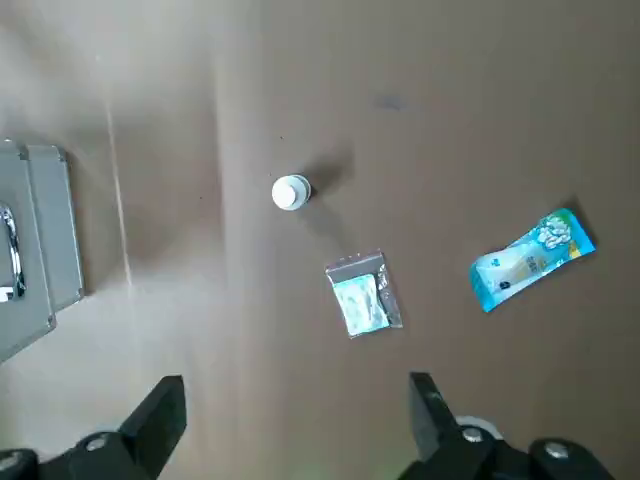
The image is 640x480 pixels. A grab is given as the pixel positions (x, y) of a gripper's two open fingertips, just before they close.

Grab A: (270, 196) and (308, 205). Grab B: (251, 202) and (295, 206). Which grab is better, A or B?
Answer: A

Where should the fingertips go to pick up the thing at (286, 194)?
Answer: [[279, 170], [299, 214]]

